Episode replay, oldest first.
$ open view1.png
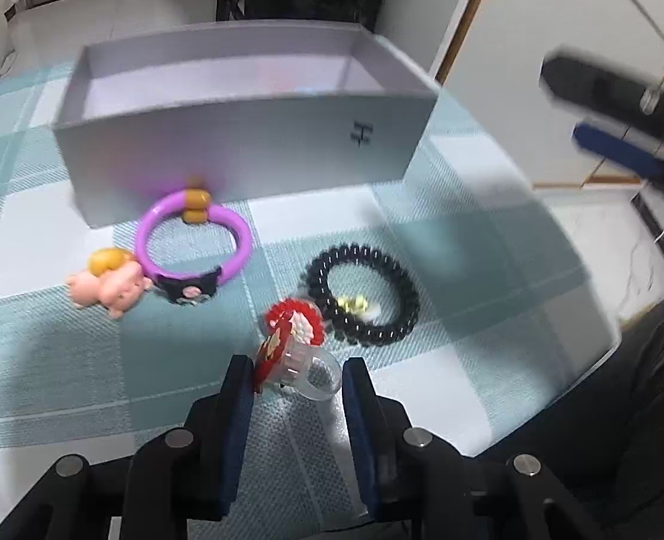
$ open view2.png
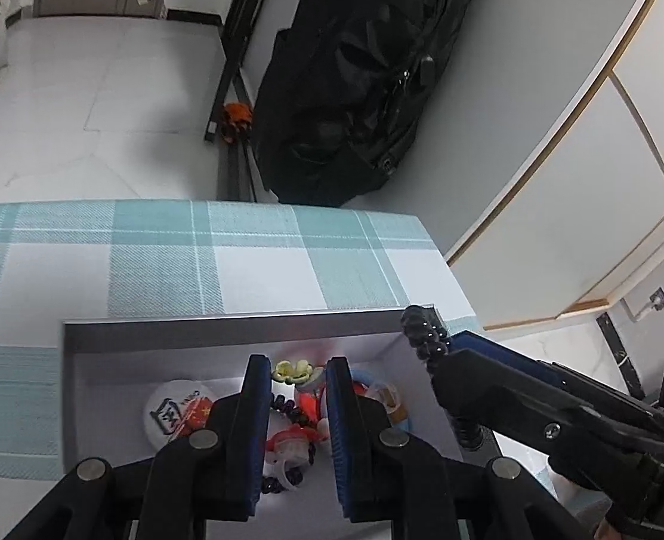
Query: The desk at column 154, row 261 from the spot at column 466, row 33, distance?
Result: 444 millimetres
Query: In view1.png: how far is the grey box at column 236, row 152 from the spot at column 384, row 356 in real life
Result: 109 millimetres
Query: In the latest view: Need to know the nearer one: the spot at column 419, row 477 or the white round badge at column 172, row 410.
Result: the spot at column 419, row 477
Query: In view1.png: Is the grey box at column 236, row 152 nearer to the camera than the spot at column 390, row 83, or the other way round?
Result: the grey box at column 236, row 152
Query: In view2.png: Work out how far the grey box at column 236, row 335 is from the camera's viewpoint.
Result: 151 millimetres
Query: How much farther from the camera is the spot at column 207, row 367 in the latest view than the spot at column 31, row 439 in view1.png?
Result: 70 millimetres
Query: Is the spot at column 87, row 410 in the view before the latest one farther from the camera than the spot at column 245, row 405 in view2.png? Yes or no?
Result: yes
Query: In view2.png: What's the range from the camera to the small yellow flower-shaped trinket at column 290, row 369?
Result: 185 millimetres
